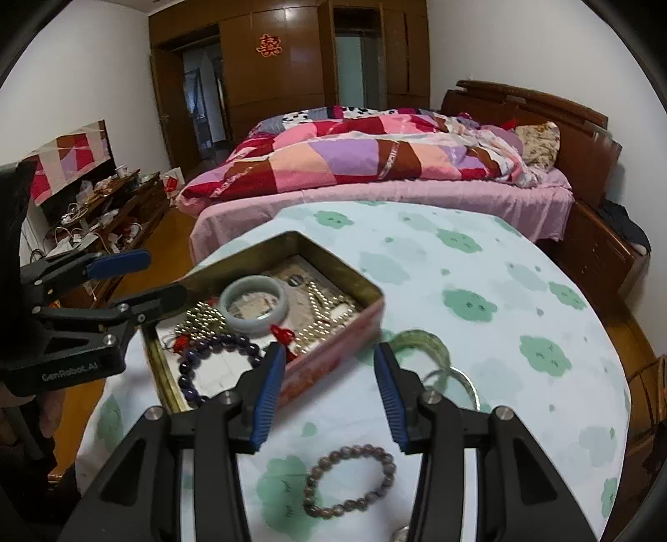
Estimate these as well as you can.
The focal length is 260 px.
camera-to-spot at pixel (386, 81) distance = 2355 millimeters.
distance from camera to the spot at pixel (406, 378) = 87 millimeters.
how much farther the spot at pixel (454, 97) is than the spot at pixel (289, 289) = 1590 millimeters.
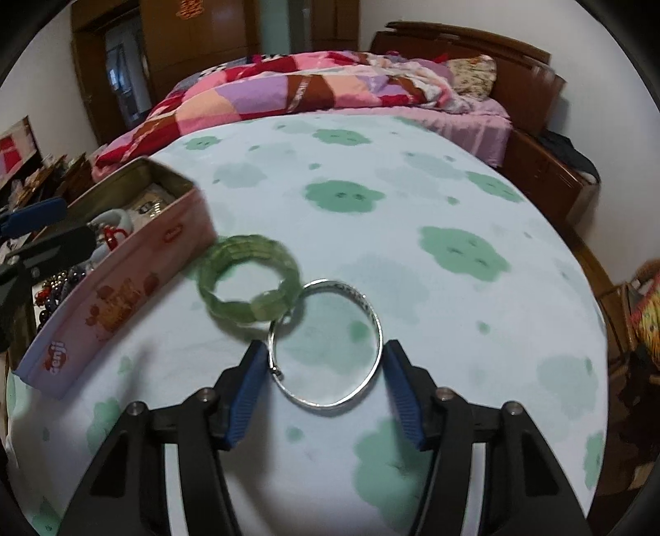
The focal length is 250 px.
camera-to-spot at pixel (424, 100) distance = 853 millimeters.
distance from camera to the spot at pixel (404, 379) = 86 millimeters.
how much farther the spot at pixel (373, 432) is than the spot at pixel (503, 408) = 40 millimeters.
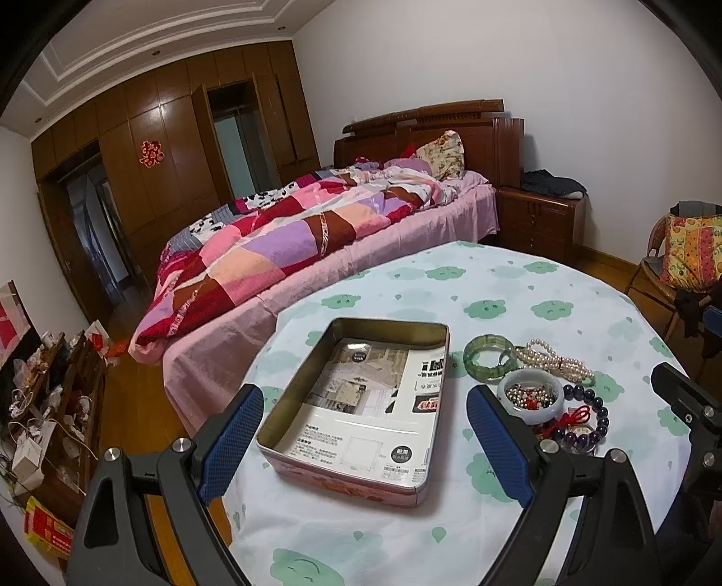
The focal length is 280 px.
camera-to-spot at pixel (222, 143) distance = 3013 millimeters.
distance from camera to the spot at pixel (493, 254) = 491 millimeters.
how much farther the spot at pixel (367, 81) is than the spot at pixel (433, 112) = 391 millimeters.
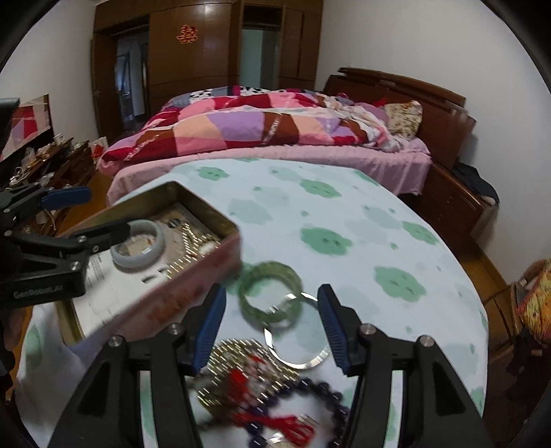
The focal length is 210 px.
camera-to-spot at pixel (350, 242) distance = 255 millimeters.
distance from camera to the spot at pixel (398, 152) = 1090 millimeters.
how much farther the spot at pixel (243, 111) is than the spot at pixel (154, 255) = 667 millimeters.
